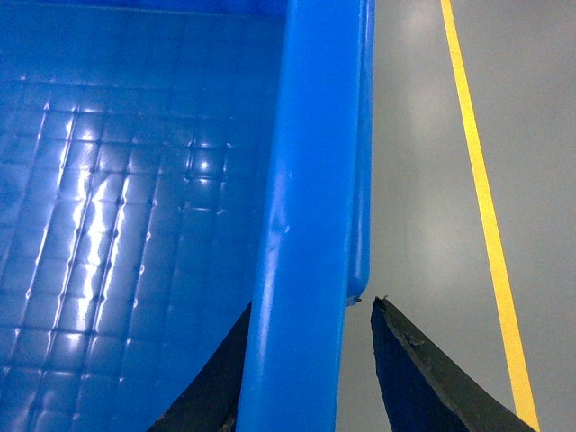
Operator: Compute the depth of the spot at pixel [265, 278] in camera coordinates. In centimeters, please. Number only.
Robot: 6.6
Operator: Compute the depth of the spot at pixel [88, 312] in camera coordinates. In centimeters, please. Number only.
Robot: 22.0
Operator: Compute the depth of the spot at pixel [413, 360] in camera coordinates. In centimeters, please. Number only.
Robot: 7.2
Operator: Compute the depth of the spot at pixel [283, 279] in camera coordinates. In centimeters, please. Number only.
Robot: 6.6
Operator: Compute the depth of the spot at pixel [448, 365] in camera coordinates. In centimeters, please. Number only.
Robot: 7.3
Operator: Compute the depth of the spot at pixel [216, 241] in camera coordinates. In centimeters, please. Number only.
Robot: 22.5
